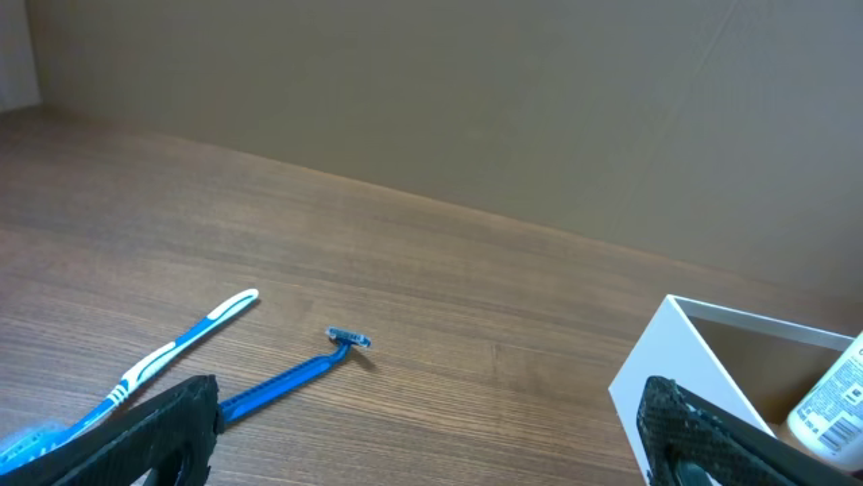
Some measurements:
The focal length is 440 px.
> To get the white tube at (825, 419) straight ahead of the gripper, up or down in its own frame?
down
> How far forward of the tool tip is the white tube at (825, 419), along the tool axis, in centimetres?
16.0
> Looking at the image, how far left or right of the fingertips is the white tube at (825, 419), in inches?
11.4 right
